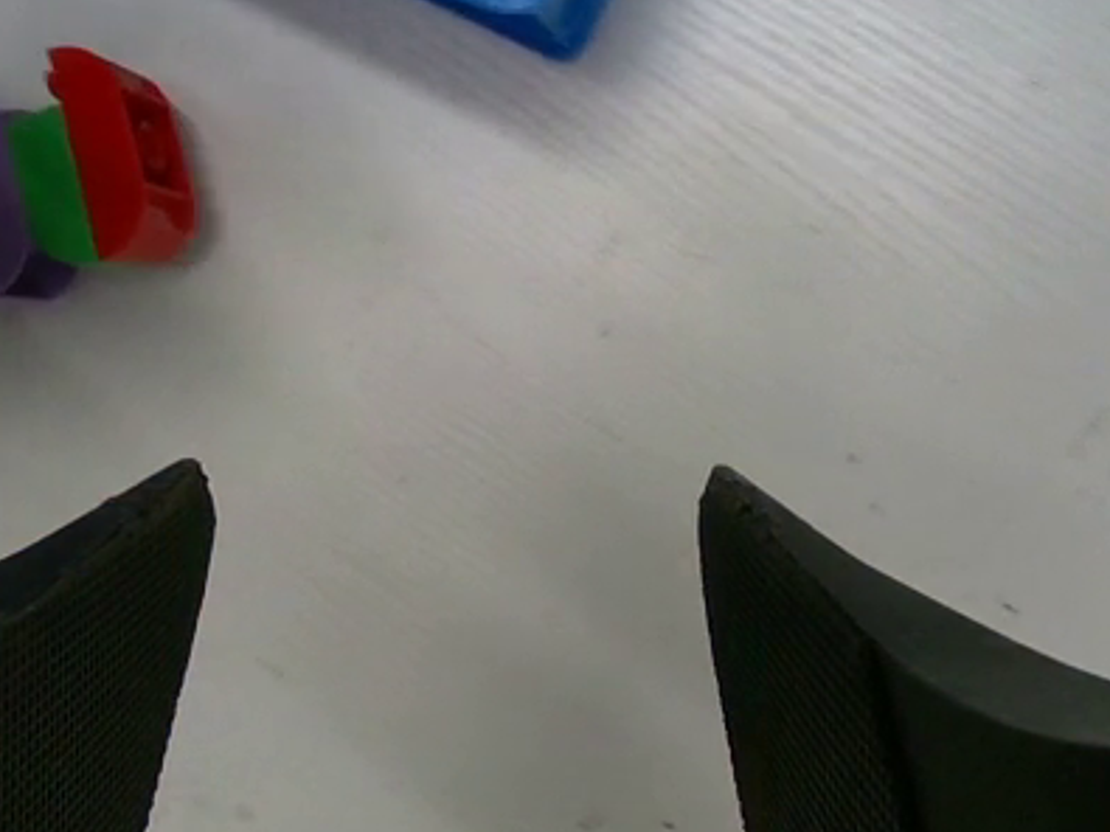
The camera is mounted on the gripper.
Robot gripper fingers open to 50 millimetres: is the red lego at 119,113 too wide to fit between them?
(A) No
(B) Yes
A

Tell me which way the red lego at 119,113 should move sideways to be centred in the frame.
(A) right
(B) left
A

